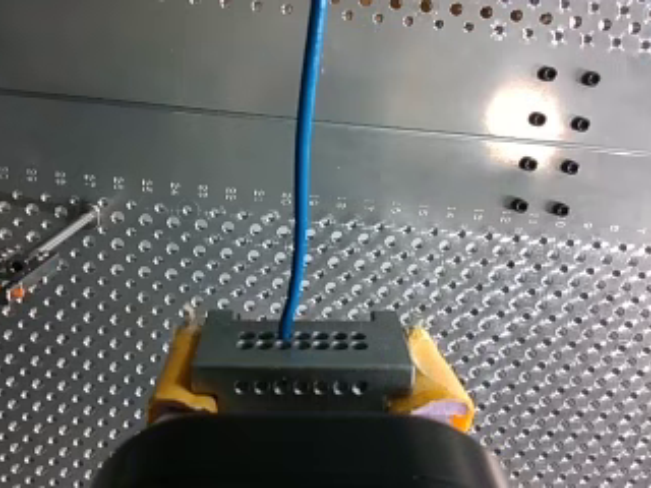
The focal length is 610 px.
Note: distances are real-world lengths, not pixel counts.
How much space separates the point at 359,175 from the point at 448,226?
76 mm

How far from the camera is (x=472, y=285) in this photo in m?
0.467

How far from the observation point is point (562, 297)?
473 millimetres

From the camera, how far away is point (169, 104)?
41.7cm

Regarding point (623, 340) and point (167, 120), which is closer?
point (167, 120)

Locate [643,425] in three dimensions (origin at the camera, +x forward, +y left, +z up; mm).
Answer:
(509, -258, -148)

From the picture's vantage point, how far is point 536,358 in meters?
0.487

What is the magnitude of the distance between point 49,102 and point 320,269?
0.221 m

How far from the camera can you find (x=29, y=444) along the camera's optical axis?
48.3 centimetres

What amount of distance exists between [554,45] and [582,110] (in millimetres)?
49

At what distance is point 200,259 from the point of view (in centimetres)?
44.9

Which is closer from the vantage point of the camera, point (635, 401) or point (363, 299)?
point (363, 299)

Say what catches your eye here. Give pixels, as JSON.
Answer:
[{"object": "grey multi-hole connector", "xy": [304, 356]}]

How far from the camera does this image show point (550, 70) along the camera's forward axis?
0.420 metres

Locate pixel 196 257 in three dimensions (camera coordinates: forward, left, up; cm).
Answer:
(44.8, 9.6, -1.0)

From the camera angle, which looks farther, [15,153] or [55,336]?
[55,336]

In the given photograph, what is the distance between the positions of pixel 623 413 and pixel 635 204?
6.82 inches

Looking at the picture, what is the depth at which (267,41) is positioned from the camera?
0.409 metres
